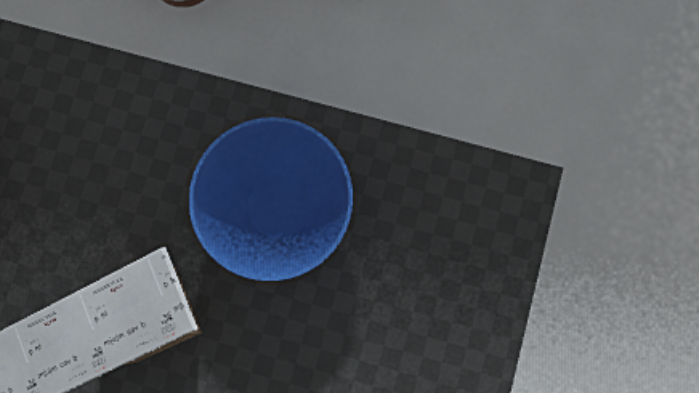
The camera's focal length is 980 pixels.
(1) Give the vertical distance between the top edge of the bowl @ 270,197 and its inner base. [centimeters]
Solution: 5
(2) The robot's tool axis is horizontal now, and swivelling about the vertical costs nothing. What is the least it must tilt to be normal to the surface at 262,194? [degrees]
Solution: 89
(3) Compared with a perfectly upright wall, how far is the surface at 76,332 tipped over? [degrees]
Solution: 69
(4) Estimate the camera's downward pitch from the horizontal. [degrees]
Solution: 83
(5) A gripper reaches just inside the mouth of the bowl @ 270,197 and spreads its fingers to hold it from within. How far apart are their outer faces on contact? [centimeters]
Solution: 9
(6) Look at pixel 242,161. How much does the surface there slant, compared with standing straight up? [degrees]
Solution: 38
